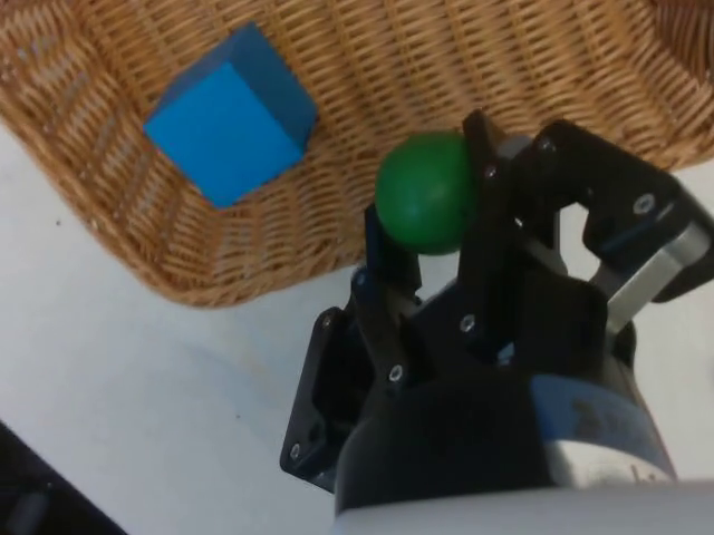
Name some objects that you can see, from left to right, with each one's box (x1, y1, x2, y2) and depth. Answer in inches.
- brown wicker basket: [0, 0, 714, 305], 12.5 in
- blue cube: [145, 23, 317, 207], 11.1 in

